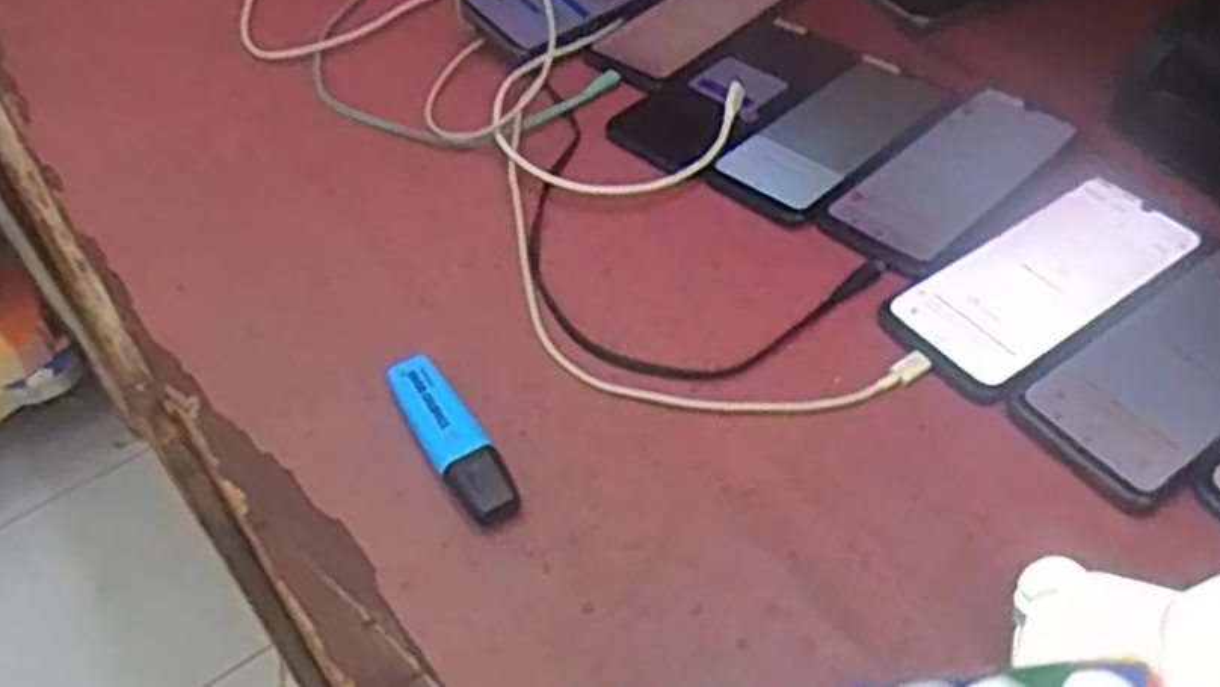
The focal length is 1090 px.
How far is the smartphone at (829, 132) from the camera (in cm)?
65.5
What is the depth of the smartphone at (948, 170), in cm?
62.8
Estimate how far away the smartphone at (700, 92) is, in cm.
69.5
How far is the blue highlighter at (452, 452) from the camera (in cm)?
50.0
